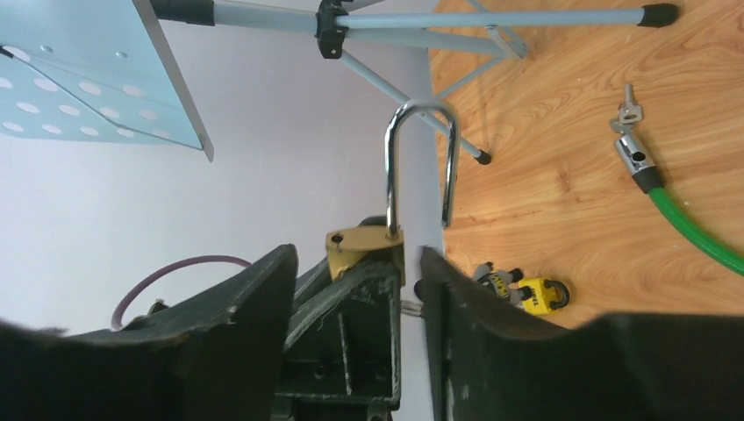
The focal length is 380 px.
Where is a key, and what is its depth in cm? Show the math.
Location: (628, 111)
Opposite edges: (630, 84), (630, 123)
Size in the image = 123 − 84 = 39 px
True size ≈ 4.0 cm
Depth = focal length × true size ÷ size in the image = 380 × 4.0 ÷ 39 = 39.0 cm
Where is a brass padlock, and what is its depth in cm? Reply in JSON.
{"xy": [354, 241], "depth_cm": 14.1}
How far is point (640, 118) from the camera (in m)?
0.362
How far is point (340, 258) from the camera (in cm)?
14.2
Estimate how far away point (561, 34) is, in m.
0.456
